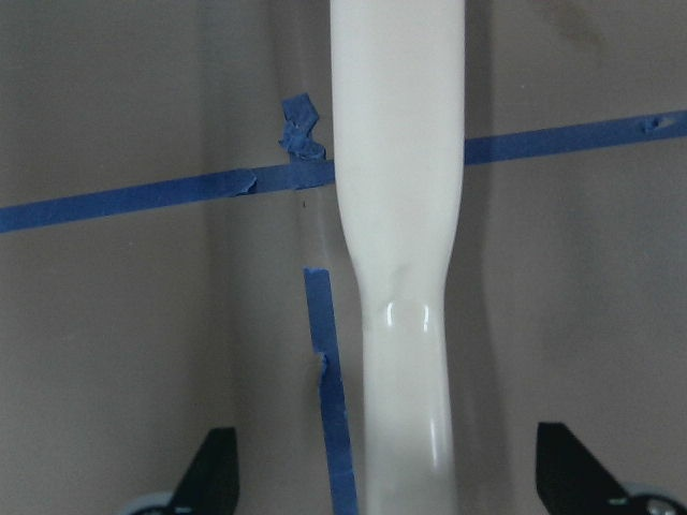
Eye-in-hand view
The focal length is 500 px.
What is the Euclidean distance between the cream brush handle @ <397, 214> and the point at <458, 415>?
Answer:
9.1 centimeters
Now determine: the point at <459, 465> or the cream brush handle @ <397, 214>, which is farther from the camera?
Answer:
The point at <459, 465>
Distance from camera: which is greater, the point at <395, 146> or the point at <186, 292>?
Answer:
The point at <186, 292>
